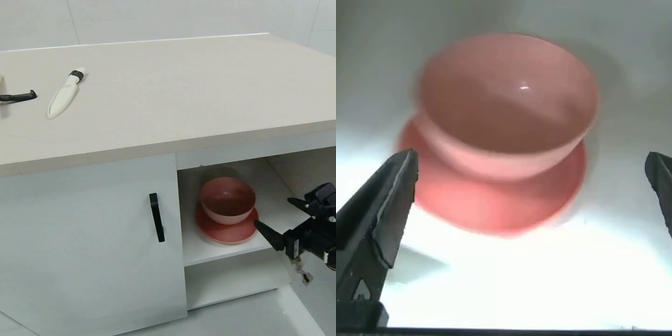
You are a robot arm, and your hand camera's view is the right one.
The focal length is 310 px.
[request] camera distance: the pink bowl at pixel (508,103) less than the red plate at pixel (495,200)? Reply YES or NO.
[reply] NO
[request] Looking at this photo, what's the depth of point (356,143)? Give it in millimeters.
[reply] 318 millimeters
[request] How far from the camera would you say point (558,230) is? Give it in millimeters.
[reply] 273 millimeters
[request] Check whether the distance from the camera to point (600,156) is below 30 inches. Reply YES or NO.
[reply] YES
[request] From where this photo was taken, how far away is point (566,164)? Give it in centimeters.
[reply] 29.5 centimeters
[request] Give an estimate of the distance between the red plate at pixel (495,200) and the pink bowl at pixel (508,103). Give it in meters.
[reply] 0.105 meters
